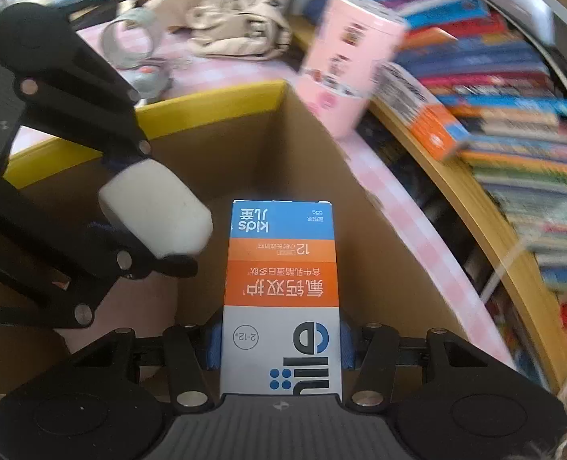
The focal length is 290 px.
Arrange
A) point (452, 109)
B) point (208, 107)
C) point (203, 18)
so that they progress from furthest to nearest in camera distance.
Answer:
point (203, 18), point (452, 109), point (208, 107)

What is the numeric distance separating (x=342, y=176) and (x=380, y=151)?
12.59 inches

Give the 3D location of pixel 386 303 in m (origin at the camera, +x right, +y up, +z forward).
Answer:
(0.061, -0.043, 0.166)

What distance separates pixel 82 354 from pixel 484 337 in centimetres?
35.9

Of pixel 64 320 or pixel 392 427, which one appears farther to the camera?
pixel 64 320

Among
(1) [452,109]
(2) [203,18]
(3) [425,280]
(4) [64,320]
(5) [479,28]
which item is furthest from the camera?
(2) [203,18]

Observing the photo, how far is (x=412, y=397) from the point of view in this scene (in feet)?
0.17

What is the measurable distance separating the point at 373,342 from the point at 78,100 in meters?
0.14

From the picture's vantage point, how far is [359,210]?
0.544 ft

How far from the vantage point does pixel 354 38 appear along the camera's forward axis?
0.23m

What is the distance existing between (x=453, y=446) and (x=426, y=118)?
0.35 metres

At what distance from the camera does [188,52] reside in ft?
1.25

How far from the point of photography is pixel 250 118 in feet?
0.64

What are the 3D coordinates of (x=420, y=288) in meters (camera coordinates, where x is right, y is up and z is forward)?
(0.072, -0.030, 0.142)

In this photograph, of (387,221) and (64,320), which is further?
(387,221)

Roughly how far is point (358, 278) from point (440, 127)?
23.6 centimetres

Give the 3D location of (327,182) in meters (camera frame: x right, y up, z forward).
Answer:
(0.027, 0.029, 0.181)

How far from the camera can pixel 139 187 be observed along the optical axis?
0.365 feet

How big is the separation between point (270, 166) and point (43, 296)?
191 mm

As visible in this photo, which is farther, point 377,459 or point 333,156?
point 333,156

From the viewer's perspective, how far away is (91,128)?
9.9 cm

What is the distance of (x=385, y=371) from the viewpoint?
0.07 m

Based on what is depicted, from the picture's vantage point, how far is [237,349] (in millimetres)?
109
